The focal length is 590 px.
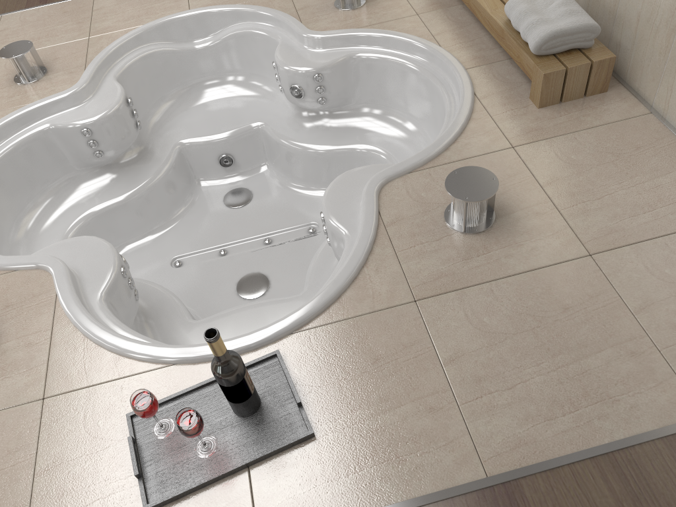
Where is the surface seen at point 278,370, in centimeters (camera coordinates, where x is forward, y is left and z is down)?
(147, 15, 29)

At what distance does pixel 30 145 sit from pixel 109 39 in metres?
0.69

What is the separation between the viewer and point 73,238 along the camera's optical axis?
1970 millimetres

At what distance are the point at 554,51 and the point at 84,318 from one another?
5.66 feet

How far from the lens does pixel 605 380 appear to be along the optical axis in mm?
1356

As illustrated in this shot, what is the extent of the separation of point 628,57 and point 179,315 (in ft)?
6.03

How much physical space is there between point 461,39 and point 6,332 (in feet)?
6.49

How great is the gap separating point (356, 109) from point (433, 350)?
61.8 inches

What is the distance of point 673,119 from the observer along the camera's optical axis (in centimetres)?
190

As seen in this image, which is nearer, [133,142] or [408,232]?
[408,232]

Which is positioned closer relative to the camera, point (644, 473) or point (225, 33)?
point (644, 473)

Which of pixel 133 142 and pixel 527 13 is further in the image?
pixel 133 142

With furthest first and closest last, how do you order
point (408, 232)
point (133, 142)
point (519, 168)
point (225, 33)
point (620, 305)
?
point (225, 33), point (133, 142), point (519, 168), point (408, 232), point (620, 305)

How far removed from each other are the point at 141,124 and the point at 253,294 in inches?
42.7

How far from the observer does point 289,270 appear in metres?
2.55

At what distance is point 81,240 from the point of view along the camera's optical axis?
1.96 meters

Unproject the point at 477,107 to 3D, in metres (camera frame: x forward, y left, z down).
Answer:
(2.10, -0.50, -0.52)

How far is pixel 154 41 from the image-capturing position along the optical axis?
2852 millimetres

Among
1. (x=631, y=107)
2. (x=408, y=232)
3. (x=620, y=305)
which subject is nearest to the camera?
(x=620, y=305)

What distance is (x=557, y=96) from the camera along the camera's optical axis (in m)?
2.03

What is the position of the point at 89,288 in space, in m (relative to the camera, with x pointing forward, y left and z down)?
(1.81, 0.77, 0.11)

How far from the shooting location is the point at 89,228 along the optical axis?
2.60 meters

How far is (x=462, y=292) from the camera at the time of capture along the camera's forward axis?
1.57 meters
